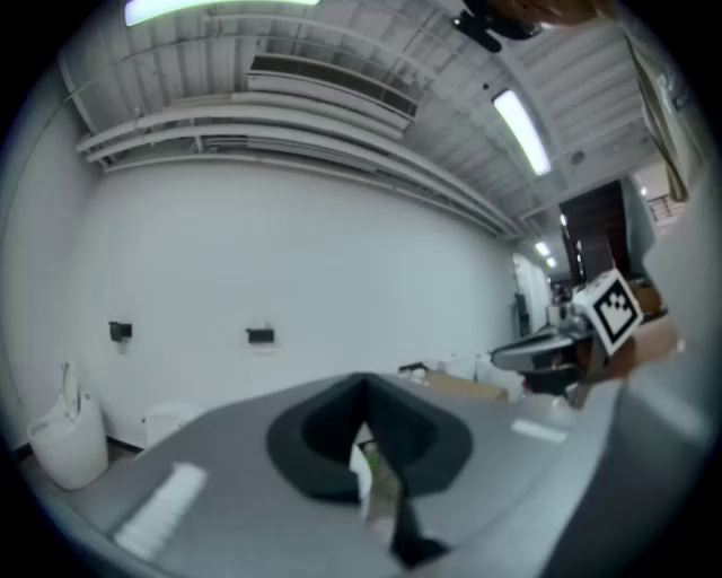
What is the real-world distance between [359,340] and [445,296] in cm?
113.9

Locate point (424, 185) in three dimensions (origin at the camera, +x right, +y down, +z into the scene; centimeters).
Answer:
(73.9, -123.6, 175.0)

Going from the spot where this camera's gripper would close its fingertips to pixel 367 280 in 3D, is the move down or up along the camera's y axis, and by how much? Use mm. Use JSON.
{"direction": "up", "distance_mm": 137}

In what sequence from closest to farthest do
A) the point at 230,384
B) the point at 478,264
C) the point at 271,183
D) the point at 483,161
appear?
the point at 230,384 < the point at 271,183 < the point at 483,161 < the point at 478,264

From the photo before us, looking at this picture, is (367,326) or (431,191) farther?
(431,191)

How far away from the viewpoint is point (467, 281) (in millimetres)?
2071

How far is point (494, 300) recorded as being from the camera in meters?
2.366

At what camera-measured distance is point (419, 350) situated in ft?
5.057

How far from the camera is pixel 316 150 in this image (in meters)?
1.242

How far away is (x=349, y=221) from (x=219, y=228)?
1.050 metres

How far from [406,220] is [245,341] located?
6.083 ft

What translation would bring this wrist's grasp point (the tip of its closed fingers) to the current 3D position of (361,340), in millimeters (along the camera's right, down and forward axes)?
(-11, 345, 1210)

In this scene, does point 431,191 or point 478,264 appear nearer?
point 431,191

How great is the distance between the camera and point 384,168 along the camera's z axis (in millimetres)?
1463

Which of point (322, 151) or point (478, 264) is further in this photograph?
point (478, 264)

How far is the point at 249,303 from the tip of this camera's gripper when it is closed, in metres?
1.195

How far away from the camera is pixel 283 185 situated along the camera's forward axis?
48.94 inches

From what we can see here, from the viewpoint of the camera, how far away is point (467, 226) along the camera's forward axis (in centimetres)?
235.0

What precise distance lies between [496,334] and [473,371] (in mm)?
911

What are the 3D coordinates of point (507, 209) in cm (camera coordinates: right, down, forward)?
(258.9, -144.8, 231.2)

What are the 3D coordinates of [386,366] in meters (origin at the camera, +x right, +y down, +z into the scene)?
(0.209, 0.650, 1.372)

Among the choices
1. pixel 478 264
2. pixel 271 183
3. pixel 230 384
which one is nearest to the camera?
pixel 230 384

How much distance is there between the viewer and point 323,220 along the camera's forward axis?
4.418ft

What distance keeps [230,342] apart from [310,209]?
1179mm

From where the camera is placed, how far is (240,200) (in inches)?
42.43

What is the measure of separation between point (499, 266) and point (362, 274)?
2847mm

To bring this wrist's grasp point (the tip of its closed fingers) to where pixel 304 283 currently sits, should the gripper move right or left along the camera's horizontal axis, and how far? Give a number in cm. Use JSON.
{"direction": "left", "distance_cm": 43.2}
